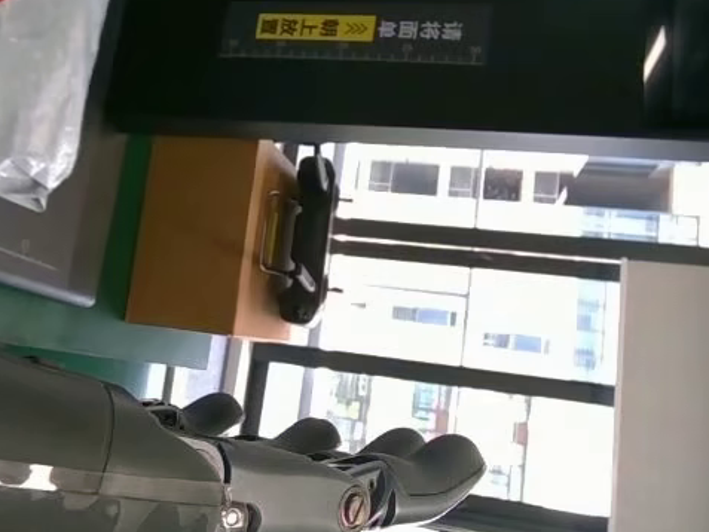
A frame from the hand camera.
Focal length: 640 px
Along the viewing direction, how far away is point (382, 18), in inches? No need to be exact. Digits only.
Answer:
19
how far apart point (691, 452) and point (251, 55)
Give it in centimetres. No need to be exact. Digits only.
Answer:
263
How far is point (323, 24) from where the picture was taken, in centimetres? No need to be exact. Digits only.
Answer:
49
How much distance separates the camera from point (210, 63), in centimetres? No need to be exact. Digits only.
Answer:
50
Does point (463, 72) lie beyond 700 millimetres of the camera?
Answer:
no
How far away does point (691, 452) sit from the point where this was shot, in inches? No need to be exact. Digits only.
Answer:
100
